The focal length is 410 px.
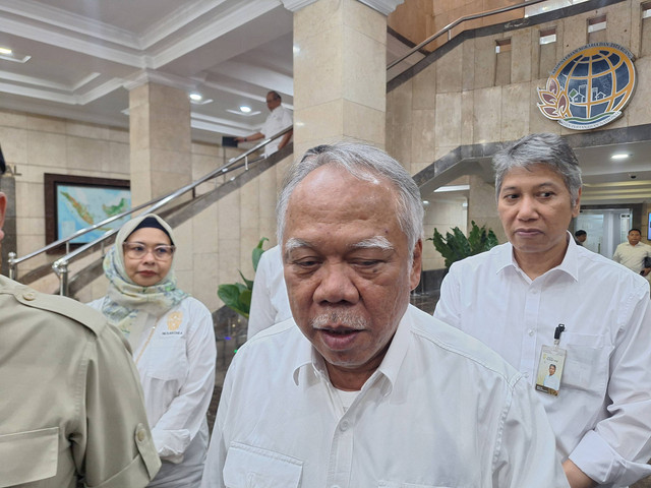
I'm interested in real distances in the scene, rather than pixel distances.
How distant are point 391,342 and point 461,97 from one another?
4.13 metres

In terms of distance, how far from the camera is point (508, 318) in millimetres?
1412

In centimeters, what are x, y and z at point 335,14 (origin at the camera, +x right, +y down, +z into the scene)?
(9, -225, 405)

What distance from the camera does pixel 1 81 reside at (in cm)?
698

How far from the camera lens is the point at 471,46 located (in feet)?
14.2

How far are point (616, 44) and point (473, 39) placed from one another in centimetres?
133

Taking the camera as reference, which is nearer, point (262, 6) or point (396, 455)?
point (396, 455)

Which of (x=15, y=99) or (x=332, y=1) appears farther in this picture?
(x=15, y=99)

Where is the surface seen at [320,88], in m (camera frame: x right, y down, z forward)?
(-0.05, -1.56, 4.16)

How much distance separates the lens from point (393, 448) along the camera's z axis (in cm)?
79

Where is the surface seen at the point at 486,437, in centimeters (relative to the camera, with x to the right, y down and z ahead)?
(32, 38, 81)

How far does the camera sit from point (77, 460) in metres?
0.91

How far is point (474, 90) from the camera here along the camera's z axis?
4.29 m

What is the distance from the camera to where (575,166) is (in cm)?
138

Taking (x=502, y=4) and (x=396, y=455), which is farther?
(x=502, y=4)

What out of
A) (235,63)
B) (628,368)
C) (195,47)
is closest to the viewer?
(628,368)

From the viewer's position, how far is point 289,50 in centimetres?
650

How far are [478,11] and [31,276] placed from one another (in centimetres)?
694

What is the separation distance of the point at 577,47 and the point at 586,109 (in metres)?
0.58

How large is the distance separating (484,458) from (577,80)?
3771mm

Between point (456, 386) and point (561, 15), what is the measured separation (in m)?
4.20

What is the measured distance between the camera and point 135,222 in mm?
1987

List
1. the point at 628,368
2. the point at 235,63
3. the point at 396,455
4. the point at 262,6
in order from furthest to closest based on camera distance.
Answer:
the point at 235,63, the point at 262,6, the point at 628,368, the point at 396,455
